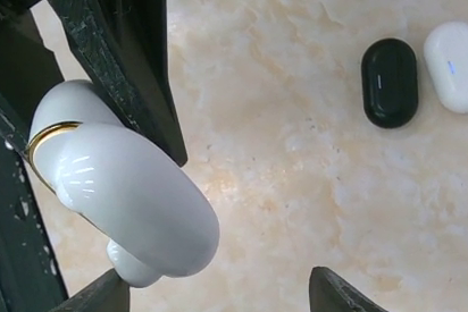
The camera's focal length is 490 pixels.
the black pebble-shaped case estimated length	6.5 cm.
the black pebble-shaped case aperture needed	4.0 cm.
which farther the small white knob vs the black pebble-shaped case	The black pebble-shaped case.
